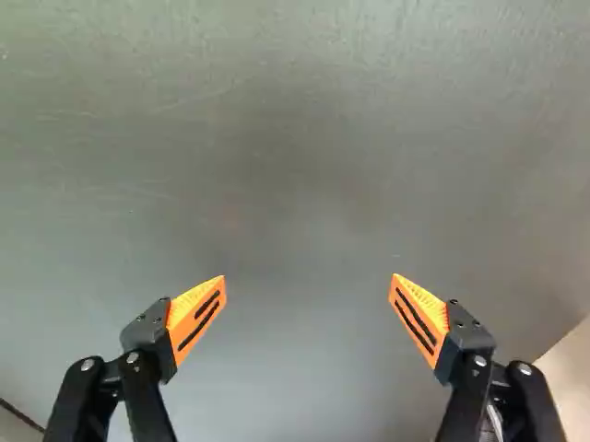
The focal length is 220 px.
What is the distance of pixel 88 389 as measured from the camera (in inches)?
3.49

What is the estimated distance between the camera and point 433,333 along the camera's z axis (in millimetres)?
123

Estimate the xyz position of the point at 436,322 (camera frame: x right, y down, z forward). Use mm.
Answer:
(76, 52, 122)

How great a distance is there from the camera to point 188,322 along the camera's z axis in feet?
0.44

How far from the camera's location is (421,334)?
136 mm

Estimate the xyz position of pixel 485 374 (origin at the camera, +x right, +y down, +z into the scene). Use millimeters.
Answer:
(82, 64, 95)

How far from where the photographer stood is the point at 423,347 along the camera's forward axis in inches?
5.26

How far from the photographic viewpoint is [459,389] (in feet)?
0.29

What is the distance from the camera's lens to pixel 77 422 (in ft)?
0.25

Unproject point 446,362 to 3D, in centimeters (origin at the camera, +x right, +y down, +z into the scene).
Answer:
(7.5, 6.9, 11.2)

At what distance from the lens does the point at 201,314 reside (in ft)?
0.49

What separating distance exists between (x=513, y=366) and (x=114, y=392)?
0.19 metres

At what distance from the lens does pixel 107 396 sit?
101 mm
